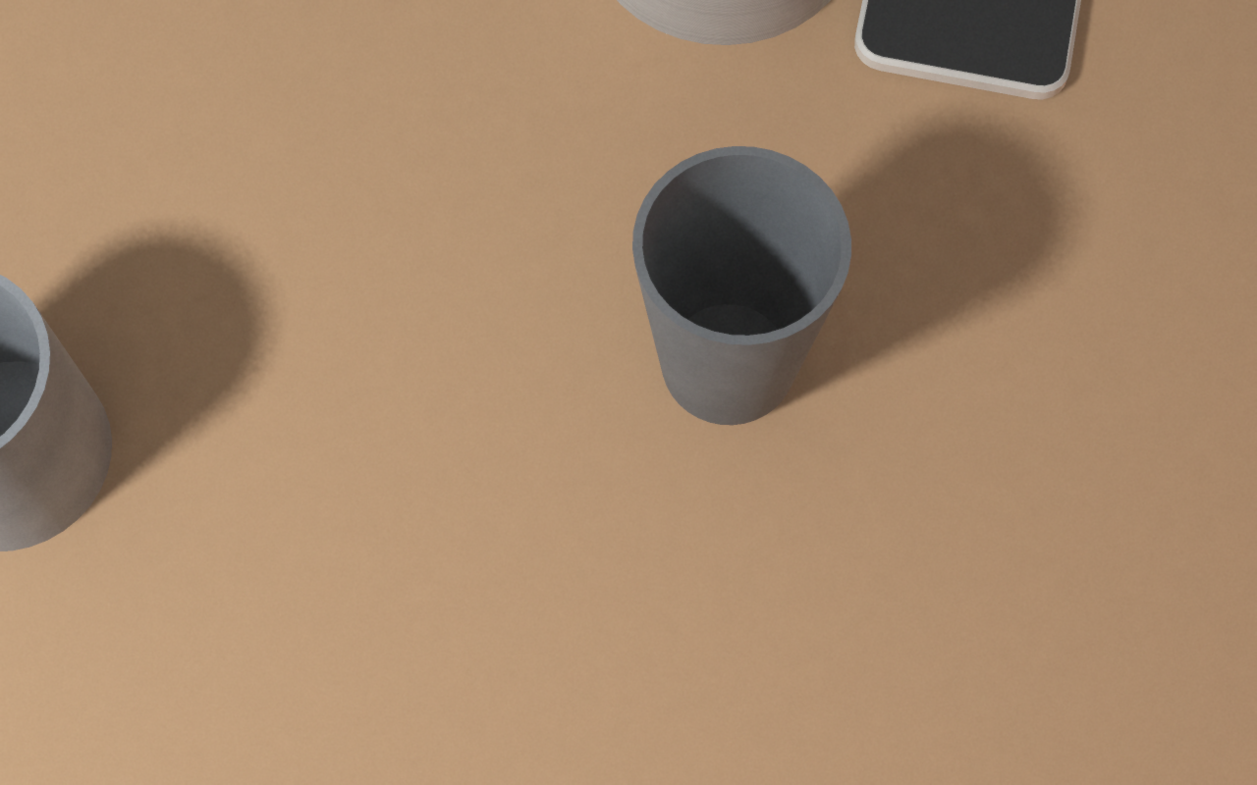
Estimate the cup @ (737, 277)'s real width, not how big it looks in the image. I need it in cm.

6.3 centimeters

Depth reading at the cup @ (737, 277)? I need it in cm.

68.8 centimeters

